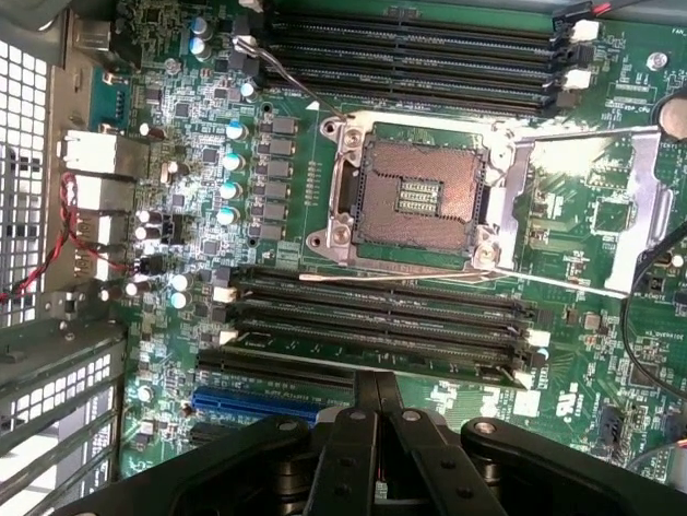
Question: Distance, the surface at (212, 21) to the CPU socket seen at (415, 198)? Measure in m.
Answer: 0.133

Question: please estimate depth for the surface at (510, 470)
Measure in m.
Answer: 0.095

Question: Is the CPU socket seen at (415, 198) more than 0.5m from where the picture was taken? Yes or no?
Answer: no

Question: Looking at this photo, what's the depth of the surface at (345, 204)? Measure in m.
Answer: 0.211

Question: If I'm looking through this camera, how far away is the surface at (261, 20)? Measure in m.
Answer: 0.193

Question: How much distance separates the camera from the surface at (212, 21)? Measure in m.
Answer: 0.211

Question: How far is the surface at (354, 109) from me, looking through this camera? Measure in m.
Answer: 0.209

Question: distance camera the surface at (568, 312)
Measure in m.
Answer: 0.207

